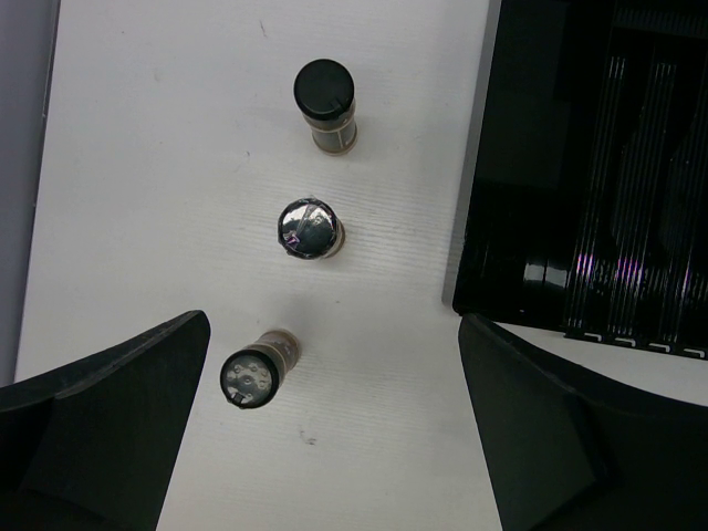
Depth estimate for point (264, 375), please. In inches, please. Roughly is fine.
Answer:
11in
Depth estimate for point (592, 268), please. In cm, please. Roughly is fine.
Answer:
36cm
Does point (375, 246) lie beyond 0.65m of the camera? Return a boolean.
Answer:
False
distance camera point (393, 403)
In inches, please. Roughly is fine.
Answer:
15in
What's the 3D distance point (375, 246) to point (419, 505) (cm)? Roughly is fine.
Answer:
24cm
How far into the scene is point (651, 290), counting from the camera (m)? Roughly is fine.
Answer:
0.36m
